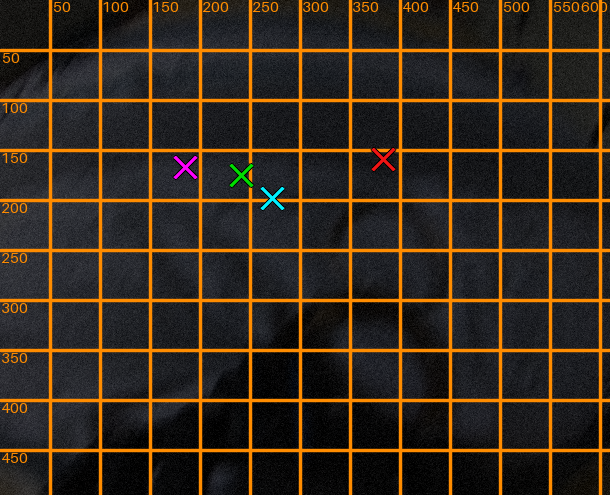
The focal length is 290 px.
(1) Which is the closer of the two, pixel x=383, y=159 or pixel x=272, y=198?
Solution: pixel x=272, y=198
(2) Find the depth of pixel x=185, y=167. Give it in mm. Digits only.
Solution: 174
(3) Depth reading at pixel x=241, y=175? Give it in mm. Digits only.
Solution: 171
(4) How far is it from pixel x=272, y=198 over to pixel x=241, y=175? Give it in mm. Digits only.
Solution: 28
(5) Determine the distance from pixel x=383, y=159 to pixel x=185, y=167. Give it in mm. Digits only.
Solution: 135
